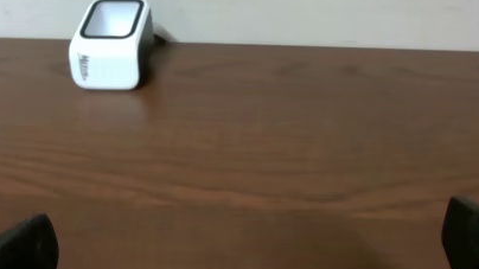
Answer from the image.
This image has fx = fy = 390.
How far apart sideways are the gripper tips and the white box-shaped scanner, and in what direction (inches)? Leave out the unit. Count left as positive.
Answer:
+6
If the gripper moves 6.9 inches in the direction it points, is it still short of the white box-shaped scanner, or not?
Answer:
Yes.
